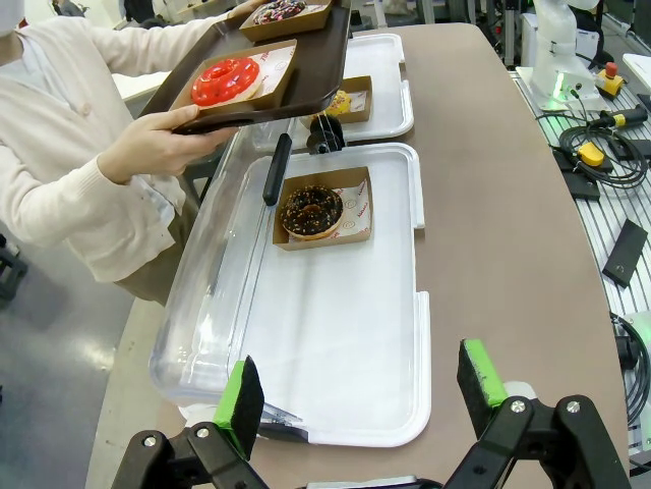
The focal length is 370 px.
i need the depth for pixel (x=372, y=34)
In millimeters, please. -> 925 mm
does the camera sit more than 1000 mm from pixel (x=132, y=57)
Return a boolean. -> false
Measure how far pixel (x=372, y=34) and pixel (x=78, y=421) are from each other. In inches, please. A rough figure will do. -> 79 in
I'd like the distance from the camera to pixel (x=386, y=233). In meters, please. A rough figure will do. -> 0.51 m
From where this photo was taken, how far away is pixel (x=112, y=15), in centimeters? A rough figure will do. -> 326 cm
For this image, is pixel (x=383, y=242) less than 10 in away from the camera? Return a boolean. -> false
